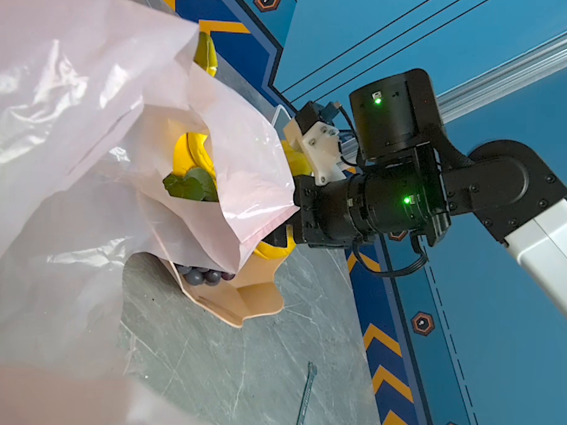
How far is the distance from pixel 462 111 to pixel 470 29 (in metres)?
0.183

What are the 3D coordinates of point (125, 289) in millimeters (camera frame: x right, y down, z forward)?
(-146, 66, 363)

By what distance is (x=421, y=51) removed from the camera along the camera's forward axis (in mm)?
828

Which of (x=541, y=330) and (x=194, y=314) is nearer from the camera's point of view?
(x=194, y=314)

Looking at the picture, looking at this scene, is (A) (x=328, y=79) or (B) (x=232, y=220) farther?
(A) (x=328, y=79)

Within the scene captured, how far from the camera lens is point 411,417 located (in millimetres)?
801

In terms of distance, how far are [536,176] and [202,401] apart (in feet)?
1.123

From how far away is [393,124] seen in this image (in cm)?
36.0

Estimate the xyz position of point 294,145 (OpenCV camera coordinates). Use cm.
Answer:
(0.9, -6.7, 45.0)

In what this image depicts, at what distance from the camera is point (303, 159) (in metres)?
0.435

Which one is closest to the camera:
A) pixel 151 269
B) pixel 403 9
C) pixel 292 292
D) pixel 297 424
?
pixel 151 269

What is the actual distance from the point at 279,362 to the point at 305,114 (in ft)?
0.994

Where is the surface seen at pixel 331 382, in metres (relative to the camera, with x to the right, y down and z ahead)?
(0.073, 0.254, 0.651)

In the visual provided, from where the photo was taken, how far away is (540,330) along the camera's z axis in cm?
75.0

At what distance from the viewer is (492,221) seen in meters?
0.336

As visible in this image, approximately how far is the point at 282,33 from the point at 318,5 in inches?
2.89

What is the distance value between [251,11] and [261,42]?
63mm

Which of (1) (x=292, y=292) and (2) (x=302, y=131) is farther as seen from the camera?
(1) (x=292, y=292)

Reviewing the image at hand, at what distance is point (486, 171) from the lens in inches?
13.05

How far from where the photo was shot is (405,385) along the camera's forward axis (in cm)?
82.5

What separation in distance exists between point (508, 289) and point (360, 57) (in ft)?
1.610

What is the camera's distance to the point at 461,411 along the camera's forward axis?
766mm

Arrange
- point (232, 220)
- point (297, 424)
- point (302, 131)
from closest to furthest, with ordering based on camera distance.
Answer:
point (232, 220), point (302, 131), point (297, 424)
